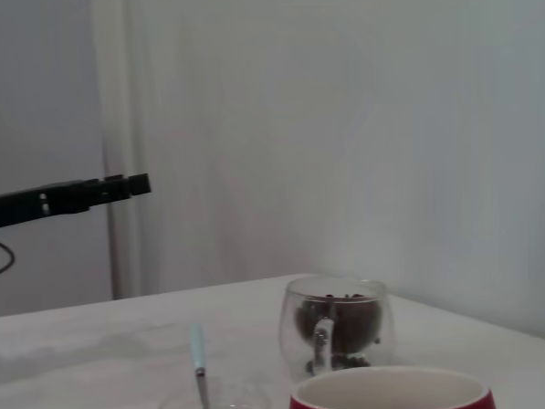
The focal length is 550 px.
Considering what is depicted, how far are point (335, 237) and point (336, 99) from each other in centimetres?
18.7

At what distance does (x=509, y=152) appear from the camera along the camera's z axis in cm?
54.2

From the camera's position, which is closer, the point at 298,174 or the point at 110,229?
the point at 298,174

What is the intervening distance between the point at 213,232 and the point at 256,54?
0.348 metres

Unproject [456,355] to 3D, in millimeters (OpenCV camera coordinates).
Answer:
(167, 137, 501)

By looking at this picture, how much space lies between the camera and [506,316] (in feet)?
1.870

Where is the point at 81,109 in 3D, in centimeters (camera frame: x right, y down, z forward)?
(-48.6, -24.3, 142.6)

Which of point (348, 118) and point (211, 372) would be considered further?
point (348, 118)

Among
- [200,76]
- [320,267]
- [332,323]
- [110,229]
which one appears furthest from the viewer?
[110,229]

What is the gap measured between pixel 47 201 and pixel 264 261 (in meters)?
0.477

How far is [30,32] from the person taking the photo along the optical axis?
53.64 inches

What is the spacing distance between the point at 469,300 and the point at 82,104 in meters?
1.138

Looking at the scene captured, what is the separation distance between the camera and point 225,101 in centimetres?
93.3

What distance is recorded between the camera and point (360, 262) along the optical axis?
728 millimetres

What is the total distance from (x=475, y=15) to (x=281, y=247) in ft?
1.480

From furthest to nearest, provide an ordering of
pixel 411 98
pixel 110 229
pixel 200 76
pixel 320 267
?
1. pixel 110 229
2. pixel 200 76
3. pixel 320 267
4. pixel 411 98

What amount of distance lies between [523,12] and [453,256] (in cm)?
25.7

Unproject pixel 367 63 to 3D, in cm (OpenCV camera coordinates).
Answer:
(11.3, -16.8, 65.8)

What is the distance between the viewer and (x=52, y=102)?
4.561ft

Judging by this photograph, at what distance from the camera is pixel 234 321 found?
611mm

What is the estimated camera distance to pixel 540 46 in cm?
49.4

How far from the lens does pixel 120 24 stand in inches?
48.71

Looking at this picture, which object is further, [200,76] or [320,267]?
[200,76]
